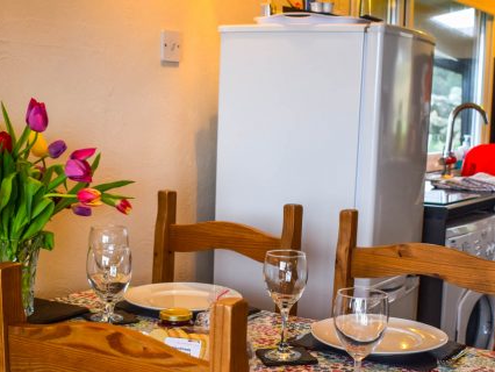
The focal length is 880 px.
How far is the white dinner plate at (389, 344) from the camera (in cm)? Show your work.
Edges: (312, 336), (447, 334)
Real span ≈ 26.1 cm
Span in the image = √((447 - 312)² + (336 - 334)²) = 135 px
Distance = focal length · real span / span in the image = 880 · 26.1 / 135 = 170.1 cm
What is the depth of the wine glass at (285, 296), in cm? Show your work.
Edges: (285, 249), (285, 362)
Real span ≈ 20.6 cm
Span in the image = 362 - 249 = 113 px
Distance = focal length · real span / span in the image = 880 · 20.6 / 113 = 160.4 cm
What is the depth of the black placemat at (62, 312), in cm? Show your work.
Edges: (33, 305), (89, 313)
Real span ≈ 11.8 cm
Span in the image = √((89 - 33)² + (313 - 305)²) = 57 px
Distance = focal length · real span / span in the image = 880 · 11.8 / 57 = 182.2 cm
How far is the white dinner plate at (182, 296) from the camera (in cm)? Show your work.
Edges: (124, 294), (241, 297)
Real span ≈ 26.4 cm
Span in the image = √((241 - 124)² + (297 - 294)²) = 117 px
Distance = focal length · real span / span in the image = 880 · 26.4 / 117 = 198.6 cm
